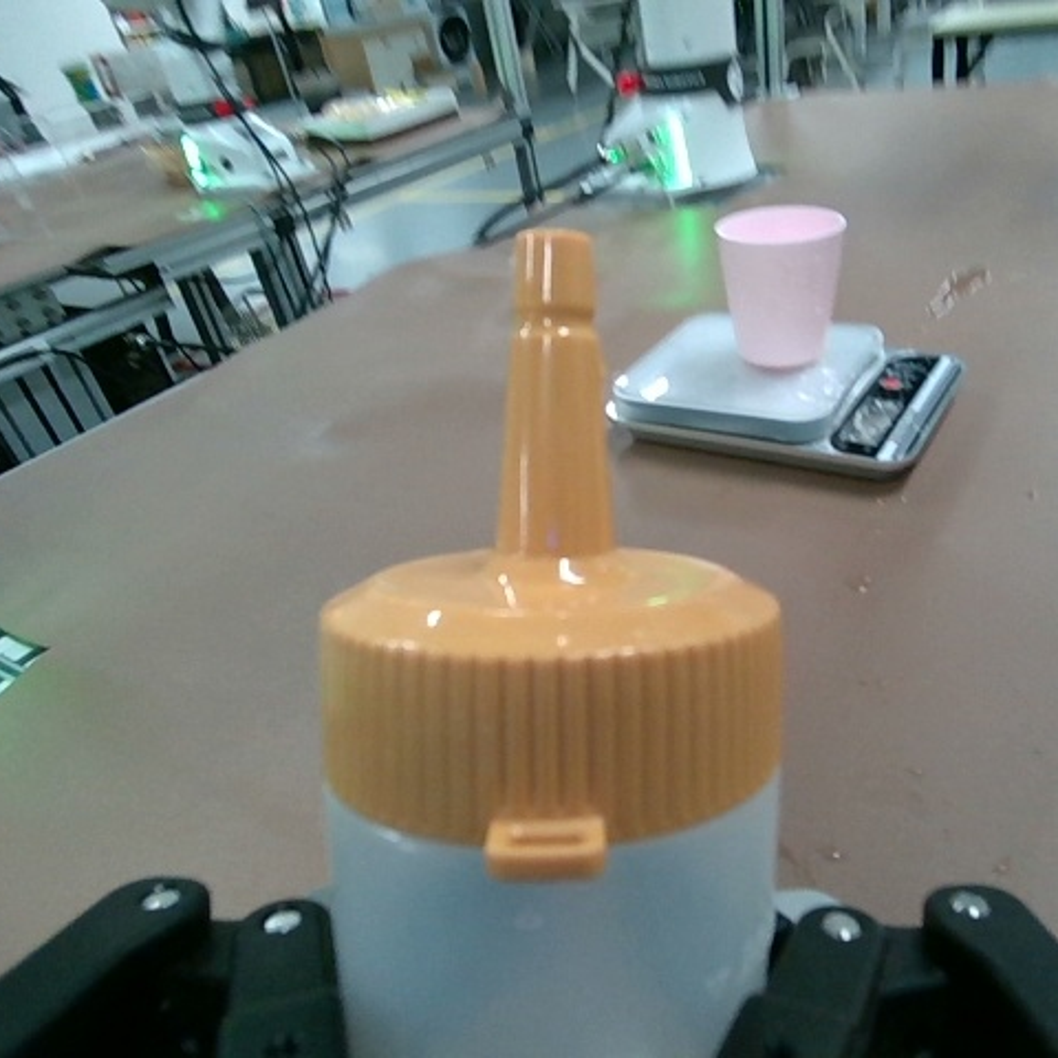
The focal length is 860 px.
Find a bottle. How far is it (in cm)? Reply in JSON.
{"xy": [554, 704], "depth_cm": 7.7}
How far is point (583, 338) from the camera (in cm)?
9.8
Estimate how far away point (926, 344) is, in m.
0.631
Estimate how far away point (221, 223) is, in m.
1.393
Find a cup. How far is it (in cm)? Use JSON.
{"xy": [779, 252], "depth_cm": 48.6}
